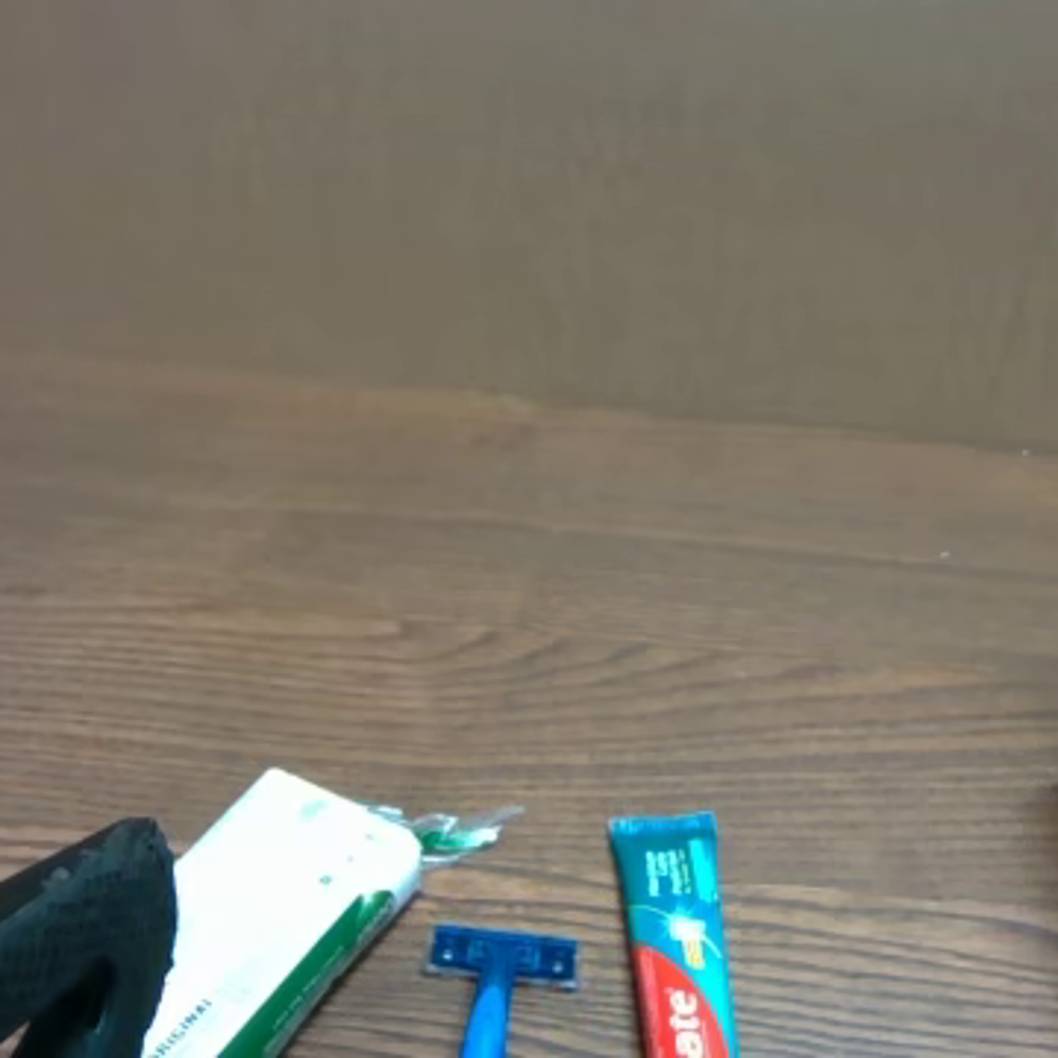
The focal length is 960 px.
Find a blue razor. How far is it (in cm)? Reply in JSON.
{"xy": [512, 959], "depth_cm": 26.0}
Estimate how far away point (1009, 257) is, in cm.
56.4
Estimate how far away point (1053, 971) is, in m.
0.287
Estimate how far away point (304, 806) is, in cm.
27.5
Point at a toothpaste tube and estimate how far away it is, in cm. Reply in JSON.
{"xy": [662, 847], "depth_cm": 29.9}
